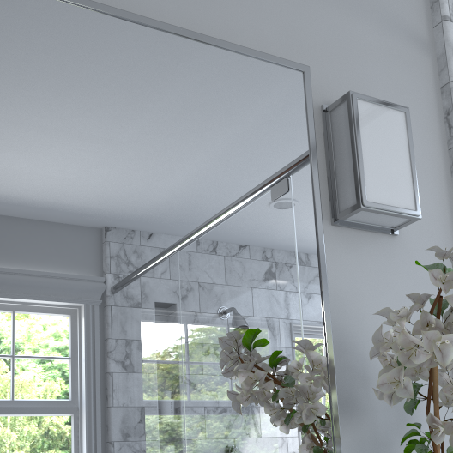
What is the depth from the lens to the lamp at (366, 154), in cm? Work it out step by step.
Edges: (366, 95), (377, 232)
Real size across the view ≈ 28.6 cm
Size in the image = √((377 - 366)² + (232 - 95)²) = 137 px
Focal length ≈ 760 px
Distance from the camera = focal length · real size / size in the image = 760 · 28.6 / 137 = 158.7 cm
